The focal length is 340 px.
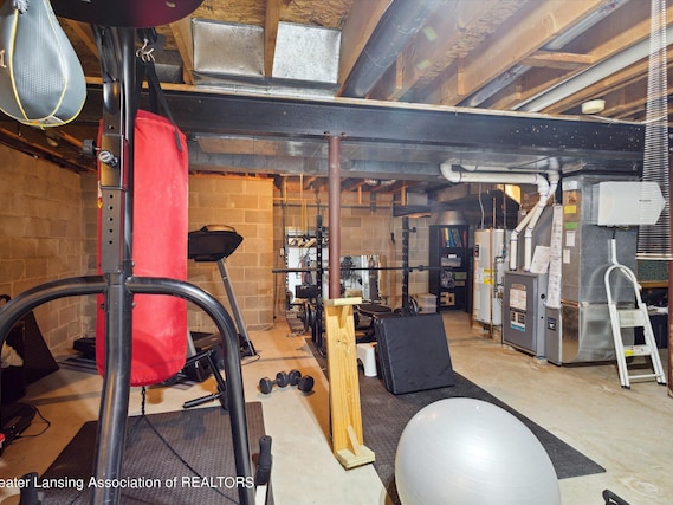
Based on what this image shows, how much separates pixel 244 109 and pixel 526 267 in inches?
143

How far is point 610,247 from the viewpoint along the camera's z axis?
3.63 meters

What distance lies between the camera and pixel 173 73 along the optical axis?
2.13 m

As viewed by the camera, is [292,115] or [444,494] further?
[292,115]

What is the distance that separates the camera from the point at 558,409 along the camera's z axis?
2.72m

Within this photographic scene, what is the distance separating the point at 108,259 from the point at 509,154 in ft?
11.1

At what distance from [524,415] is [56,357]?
4.74 m

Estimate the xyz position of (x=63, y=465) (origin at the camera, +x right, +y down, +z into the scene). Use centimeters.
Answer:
(-160, 125, 191)

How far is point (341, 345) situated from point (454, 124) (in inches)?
68.4

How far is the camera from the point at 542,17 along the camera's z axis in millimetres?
1644

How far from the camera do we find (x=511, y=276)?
4.29 metres

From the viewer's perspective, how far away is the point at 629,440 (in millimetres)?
2312

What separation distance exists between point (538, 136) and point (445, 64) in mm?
972

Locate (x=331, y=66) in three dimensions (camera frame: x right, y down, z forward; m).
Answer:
(-0.03, -1.11, 2.03)

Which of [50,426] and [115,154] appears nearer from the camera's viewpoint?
[115,154]

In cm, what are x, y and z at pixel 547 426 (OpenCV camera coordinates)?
(149, 124, 247)

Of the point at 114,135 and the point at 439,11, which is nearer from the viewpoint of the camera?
the point at 114,135

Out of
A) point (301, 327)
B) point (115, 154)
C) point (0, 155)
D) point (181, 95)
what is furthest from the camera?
point (301, 327)

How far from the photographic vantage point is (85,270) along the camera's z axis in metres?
4.48

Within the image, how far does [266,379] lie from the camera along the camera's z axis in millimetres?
2935

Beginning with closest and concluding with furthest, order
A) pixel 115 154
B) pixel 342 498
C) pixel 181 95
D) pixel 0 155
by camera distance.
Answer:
1. pixel 115 154
2. pixel 342 498
3. pixel 181 95
4. pixel 0 155

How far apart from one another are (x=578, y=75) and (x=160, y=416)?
12.1 feet

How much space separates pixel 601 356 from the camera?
3.63 meters
